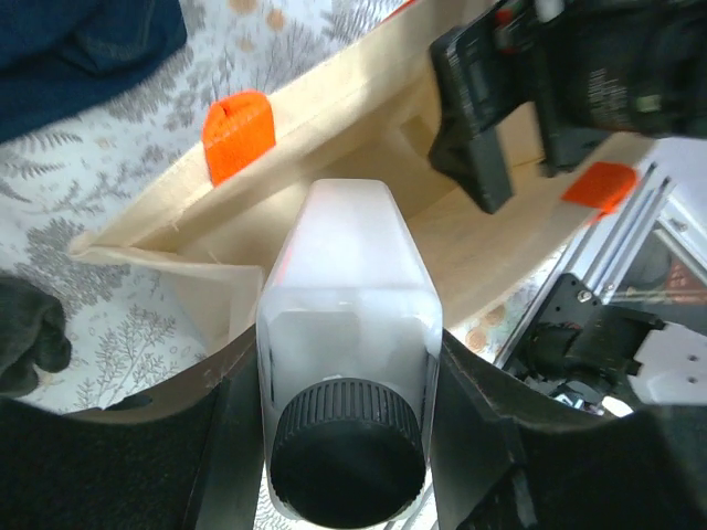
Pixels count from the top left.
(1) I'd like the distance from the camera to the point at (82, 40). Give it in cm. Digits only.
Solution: 37.6
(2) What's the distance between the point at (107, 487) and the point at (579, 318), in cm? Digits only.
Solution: 56.5
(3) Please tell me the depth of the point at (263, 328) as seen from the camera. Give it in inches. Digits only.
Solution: 4.0
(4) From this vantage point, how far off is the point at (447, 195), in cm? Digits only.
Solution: 47.0
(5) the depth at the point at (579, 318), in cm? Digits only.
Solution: 52.7
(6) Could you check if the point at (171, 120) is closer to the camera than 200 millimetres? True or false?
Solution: false
